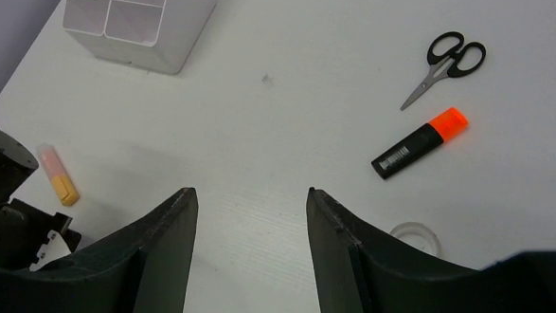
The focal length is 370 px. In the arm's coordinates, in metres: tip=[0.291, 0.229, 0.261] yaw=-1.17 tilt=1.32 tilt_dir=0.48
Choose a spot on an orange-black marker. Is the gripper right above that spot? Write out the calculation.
Orange-black marker: at (447, 124)
Going straight down, the gripper lands at: (328, 273)
Gap right in the image ≈ 0.135 m
Gap up in the image ≈ 0.140 m
Image right, in the arm's axes = (cos(yaw), sin(yaw)) = (cos(-1.17), sin(-1.17)) = (0.390, -0.921)
Image up, in the arm's axes = (-sin(yaw), cos(yaw)) = (0.921, 0.390)
Move = gap right × image right + gap up × image up = 0.135 × (0.390, -0.921) + 0.140 × (0.921, 0.390) = (0.182, -0.070) m
New position = tip + move = (0.291, 0.229) + (0.182, -0.070) = (0.473, 0.159) m
Distance to move = √(0.182² + (-0.070)²) = 0.195 m
Lined up (within 0.02 m)? 0.195 ≥ 0.02, so no
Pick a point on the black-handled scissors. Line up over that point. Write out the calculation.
Black-handled scissors: at (456, 53)
Going straight down, the gripper lands at: (328, 273)
Gap right in the image ≈ 0.165 m
Gap up in the image ≈ 0.233 m
Image right, in the arm's axes = (cos(yaw), sin(yaw)) = (cos(-1.17), sin(-1.17)) = (0.390, -0.921)
Image up, in the arm's axes = (-sin(yaw), cos(yaw)) = (0.921, 0.390)
Move = gap right × image right + gap up × image up = 0.165 × (0.390, -0.921) + 0.233 × (0.921, 0.390) = (0.279, -0.061) m
New position = tip + move = (0.291, 0.229) + (0.279, -0.061) = (0.570, 0.168) m
Distance to move = √(0.279² + (-0.061)²) = 0.286 m
Already lined up (within 0.02 m)? 0.286 ≥ 0.02, so no
